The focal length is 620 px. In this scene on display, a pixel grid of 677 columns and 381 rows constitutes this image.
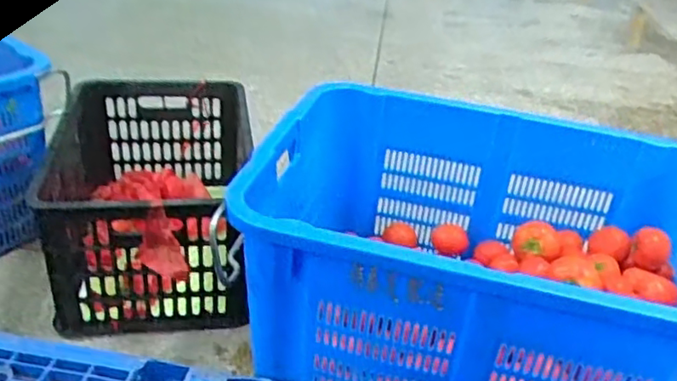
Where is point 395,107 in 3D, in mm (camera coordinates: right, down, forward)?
(99, -145, 1088)

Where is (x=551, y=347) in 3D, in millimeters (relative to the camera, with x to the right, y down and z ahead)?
(248, 183, 728)

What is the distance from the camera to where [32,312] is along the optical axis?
1081 mm

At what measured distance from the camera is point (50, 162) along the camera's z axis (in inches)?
40.73

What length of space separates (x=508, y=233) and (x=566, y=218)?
0.108m

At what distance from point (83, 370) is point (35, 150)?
55.2 cm

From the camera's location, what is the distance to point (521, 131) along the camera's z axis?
106.3cm

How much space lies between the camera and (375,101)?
108.9cm

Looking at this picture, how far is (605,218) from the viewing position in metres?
1.070

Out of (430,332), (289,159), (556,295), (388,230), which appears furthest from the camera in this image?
(388,230)

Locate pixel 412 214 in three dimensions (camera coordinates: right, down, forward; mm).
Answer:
(141, 46, 1195)

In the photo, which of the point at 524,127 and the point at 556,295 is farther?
the point at 524,127

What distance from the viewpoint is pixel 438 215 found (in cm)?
118.3

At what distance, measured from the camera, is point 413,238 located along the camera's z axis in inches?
47.71

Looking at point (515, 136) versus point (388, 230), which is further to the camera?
point (388, 230)

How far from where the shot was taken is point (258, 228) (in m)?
0.737

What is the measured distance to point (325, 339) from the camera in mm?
834

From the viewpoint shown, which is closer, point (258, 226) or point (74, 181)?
point (258, 226)

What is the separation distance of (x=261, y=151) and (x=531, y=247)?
469 mm

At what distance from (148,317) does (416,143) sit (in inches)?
21.97

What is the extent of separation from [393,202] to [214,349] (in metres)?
0.420

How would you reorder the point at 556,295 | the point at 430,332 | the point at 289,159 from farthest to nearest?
the point at 289,159 → the point at 430,332 → the point at 556,295

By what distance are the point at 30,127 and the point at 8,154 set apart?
67 mm
